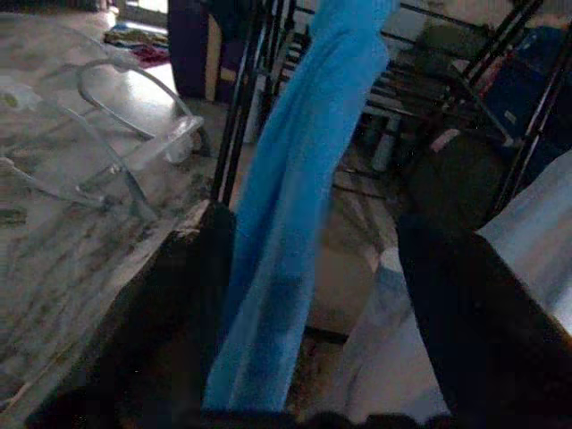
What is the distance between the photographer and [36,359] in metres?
0.679

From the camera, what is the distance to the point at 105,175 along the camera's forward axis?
1.070 m

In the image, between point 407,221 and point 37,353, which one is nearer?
point 407,221

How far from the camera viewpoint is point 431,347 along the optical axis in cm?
8.1

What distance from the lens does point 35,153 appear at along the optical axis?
1.073 meters

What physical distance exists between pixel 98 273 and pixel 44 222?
21.8 centimetres

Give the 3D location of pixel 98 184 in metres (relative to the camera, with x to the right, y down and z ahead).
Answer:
(-0.542, -0.073, 1.038)

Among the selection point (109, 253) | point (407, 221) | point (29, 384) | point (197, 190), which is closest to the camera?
point (407, 221)

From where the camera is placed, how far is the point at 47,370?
2.199 feet

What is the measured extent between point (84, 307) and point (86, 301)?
0.042 ft

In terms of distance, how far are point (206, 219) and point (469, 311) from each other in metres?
0.057

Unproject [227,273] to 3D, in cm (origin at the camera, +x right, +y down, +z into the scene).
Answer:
(-1.5, 1.6, 9.3)

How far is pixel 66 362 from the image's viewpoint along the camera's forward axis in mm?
688

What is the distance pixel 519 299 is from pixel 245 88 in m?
0.617

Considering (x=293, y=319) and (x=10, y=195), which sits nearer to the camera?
(x=293, y=319)

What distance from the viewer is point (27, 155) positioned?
1059mm

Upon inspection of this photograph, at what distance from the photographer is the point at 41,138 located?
1126mm
